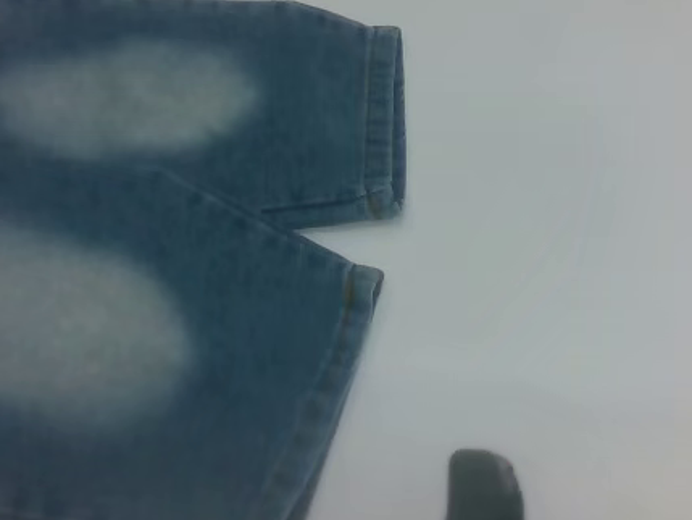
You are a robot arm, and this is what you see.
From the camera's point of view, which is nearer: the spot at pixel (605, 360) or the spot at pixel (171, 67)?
the spot at pixel (605, 360)

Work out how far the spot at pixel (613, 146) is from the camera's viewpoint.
24.5 inches

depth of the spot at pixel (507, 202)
23.2 inches

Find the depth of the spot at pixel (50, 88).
24.5 inches

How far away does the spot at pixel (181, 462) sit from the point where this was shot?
18.3 inches

